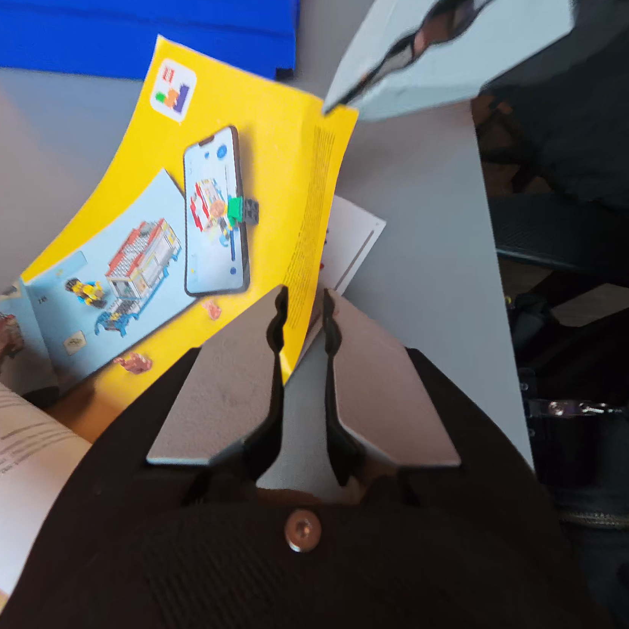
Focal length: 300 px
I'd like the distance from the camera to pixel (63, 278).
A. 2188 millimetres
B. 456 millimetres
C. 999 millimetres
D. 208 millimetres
D. 208 millimetres

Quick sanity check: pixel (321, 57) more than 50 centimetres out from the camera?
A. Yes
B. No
B. No

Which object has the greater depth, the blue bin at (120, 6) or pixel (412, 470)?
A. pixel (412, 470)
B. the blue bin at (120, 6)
B. the blue bin at (120, 6)

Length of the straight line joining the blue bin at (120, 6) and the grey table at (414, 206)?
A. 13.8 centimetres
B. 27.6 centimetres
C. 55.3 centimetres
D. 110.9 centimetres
B. 27.6 centimetres

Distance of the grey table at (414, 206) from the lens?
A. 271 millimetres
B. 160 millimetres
A. 271 millimetres

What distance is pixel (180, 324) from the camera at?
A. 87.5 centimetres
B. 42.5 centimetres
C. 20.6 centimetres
C. 20.6 centimetres

